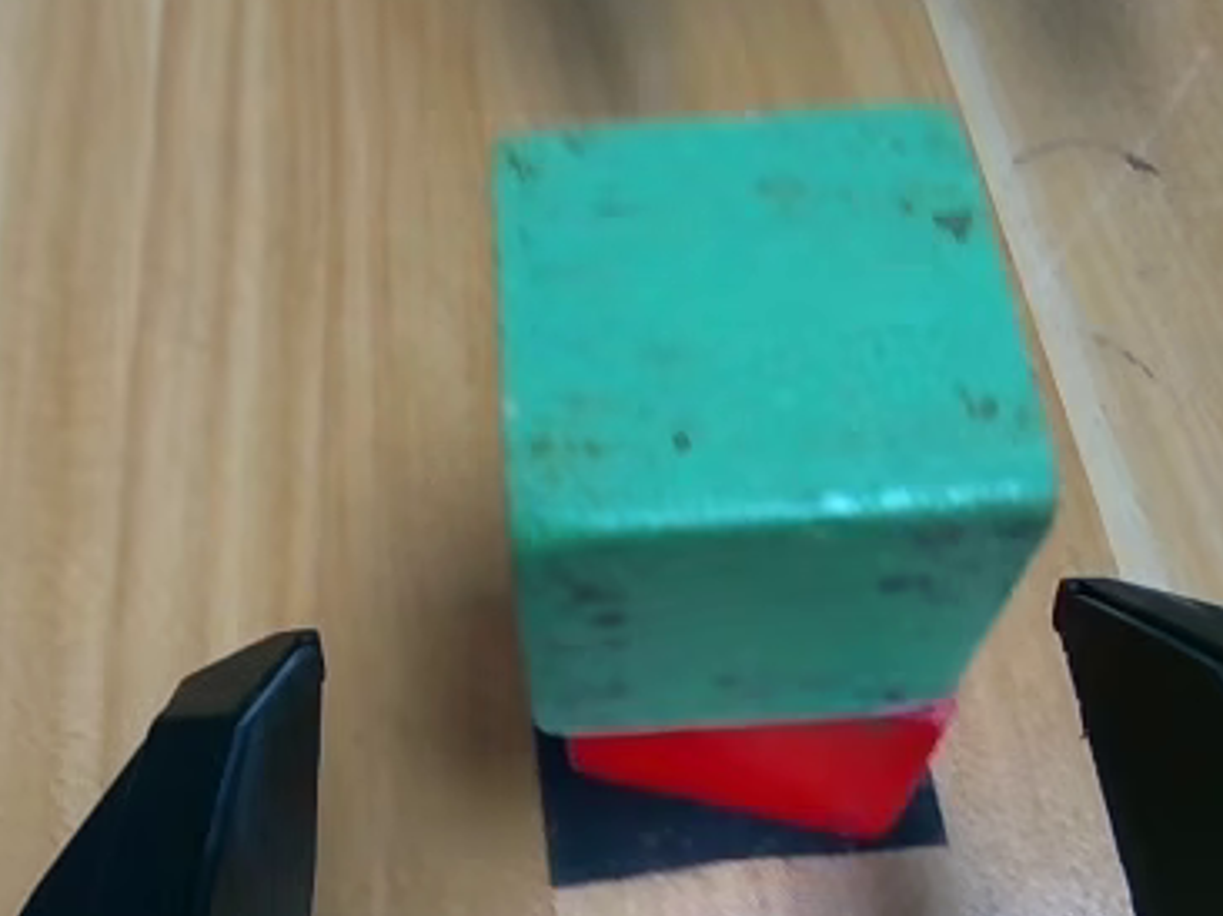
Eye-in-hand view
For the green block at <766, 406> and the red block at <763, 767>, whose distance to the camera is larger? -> the red block
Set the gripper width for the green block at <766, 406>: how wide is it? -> 0.041 metres
